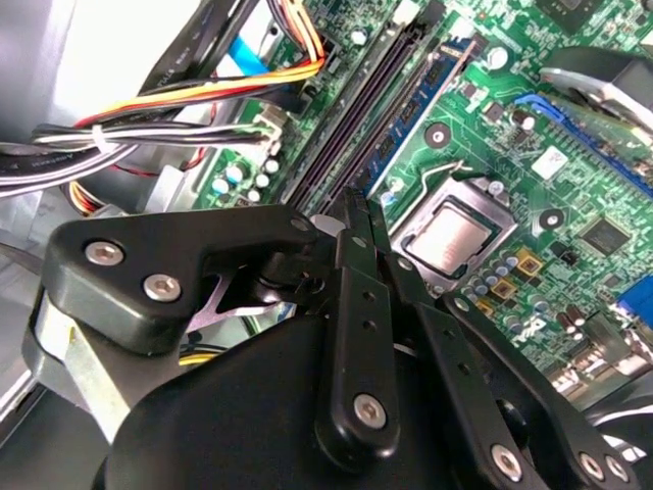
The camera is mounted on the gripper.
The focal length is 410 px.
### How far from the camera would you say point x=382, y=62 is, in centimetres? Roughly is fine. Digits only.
17

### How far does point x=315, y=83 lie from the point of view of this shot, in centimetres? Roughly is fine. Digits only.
17

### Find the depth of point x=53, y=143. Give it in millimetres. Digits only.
136

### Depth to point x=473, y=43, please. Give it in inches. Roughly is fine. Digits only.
6

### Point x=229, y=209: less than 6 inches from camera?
yes

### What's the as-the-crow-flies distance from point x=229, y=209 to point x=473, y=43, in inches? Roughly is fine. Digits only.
5

